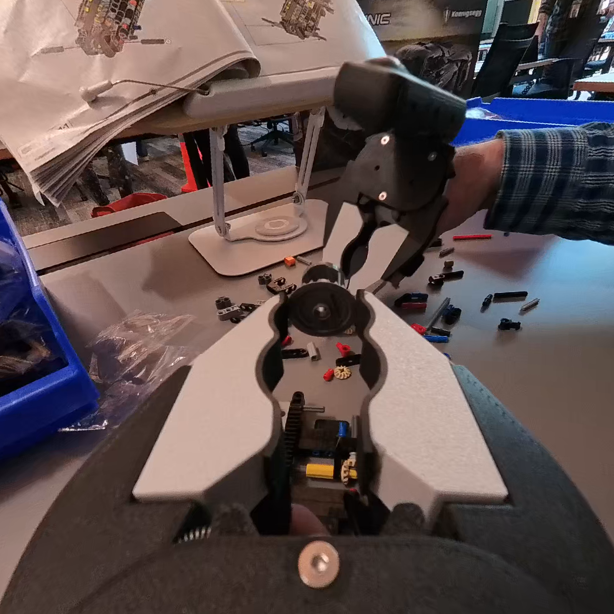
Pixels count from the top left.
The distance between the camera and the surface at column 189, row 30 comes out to 311 mm.
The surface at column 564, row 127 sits 272 mm from the camera.
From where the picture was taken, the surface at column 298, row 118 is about 692 mm away.
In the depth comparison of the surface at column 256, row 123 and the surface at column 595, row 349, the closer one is the surface at column 595, row 349.
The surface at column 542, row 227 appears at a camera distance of 293 mm.
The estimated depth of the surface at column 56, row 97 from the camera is 291 mm.
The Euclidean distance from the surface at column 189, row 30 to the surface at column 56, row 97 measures 122 mm.
